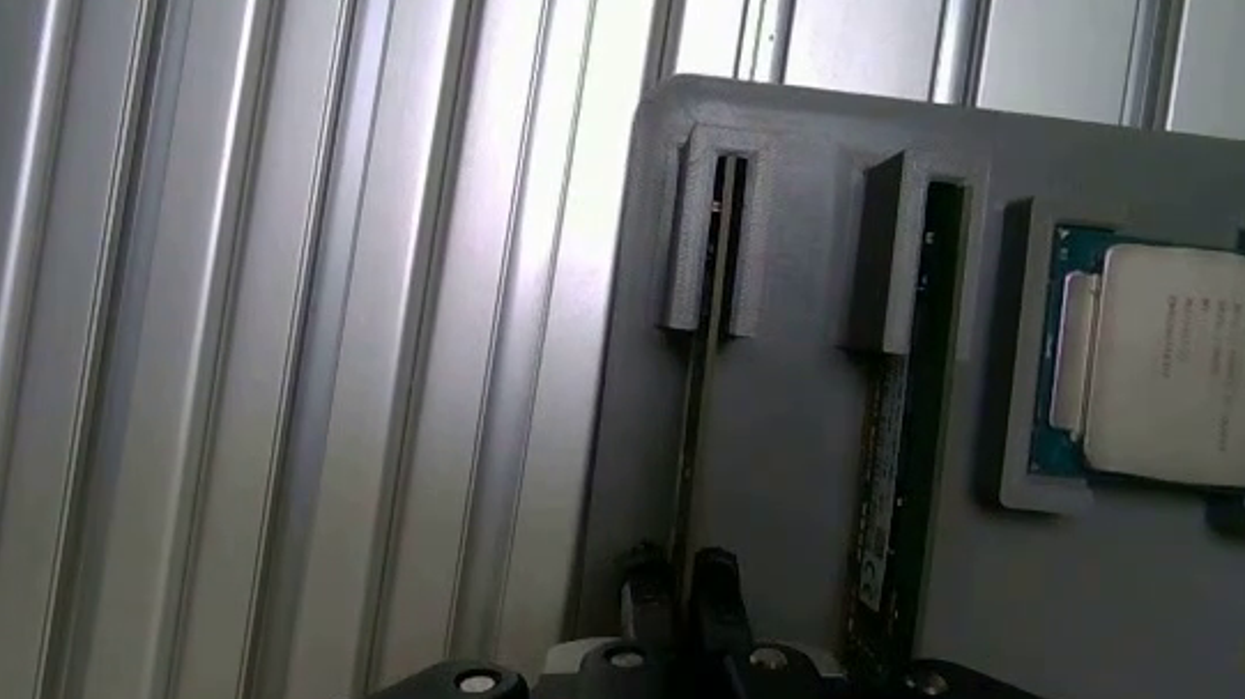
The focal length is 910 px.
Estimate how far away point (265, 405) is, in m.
0.18
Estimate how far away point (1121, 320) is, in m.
0.16
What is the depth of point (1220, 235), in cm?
17.5
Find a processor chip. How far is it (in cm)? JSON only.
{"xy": [1197, 327], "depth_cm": 16.2}
